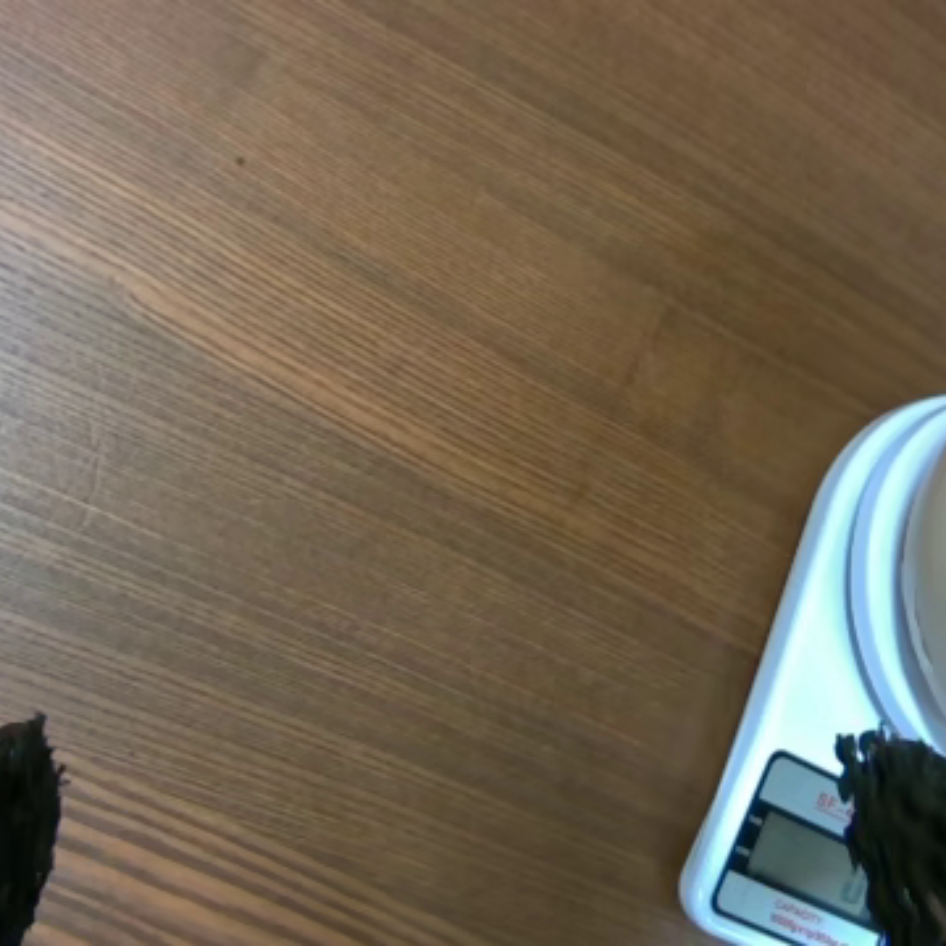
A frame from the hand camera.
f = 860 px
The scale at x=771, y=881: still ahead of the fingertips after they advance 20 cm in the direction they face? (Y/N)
N

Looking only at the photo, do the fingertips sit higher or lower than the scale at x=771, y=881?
higher

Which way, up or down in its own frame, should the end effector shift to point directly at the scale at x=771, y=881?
down

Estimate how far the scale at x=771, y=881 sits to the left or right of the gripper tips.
right by 9.7 cm

